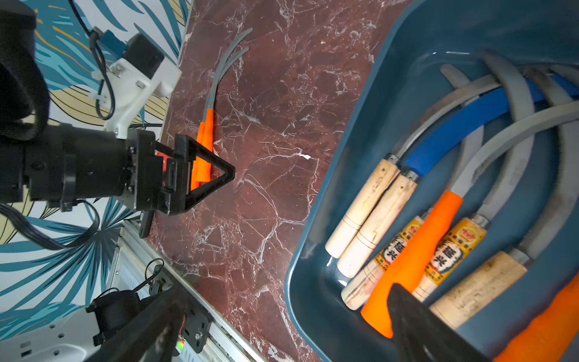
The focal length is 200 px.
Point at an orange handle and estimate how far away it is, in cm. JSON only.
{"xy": [405, 273], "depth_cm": 19.8}
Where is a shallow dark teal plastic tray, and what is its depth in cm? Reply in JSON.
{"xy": [441, 30], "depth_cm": 20.9}
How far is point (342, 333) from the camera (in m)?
0.237
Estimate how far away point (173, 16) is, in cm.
55.3
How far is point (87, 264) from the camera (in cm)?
55.3
